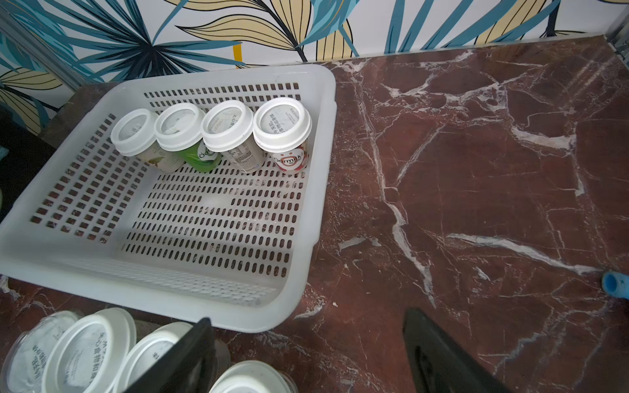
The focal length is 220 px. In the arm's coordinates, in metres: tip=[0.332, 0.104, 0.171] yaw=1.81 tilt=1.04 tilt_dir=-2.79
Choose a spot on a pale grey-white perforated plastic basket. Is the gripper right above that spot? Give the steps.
Pale grey-white perforated plastic basket: pixel (186, 244)
Where the gripper would land: (338, 333)
Offset right in the image ≈ -0.202 m
Offset up in the image ≈ 0.098 m
Image right, in the arm's axes = (cos(yaw), sin(yaw)) = (cos(1.81), sin(1.81)) = (-0.237, 0.972)
Image up, in the arm's axes = (-sin(yaw), cos(yaw)) = (-0.972, -0.237)
Move = offset right × image right + offset up × image up = -0.202 × (-0.237, 0.972) + 0.098 × (-0.972, -0.237) = (-0.047, -0.220) m
Goal = tip + move = (0.332, 0.104) + (-0.047, -0.220) = (0.285, -0.116) m
Distance to move = √((-0.047)² + (-0.220)²) = 0.225 m
Lined up (within 0.02 m)? 0.225 ≥ 0.02, so no
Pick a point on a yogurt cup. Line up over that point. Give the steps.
Yogurt cup: pixel (282, 120)
Where the gripper would land: (338, 333)
Offset right in the image ≈ -0.049 m
Offset up in the image ≈ 0.211 m
Image right, in the arm's axes = (cos(yaw), sin(yaw)) = (cos(1.81), sin(1.81)) = (-0.237, 0.972)
Image up, in the arm's axes = (-sin(yaw), cos(yaw)) = (-0.972, -0.237)
Move = offset right × image right + offset up × image up = -0.049 × (-0.237, 0.972) + 0.211 × (-0.972, -0.237) = (-0.193, -0.098) m
Goal = tip + move = (0.332, 0.104) + (-0.193, -0.098) = (0.139, 0.006) m
Distance to move = √((-0.193)² + (-0.098)²) = 0.216 m
Lined up to begin with (within 0.02 m)? 0.216 ≥ 0.02, so no
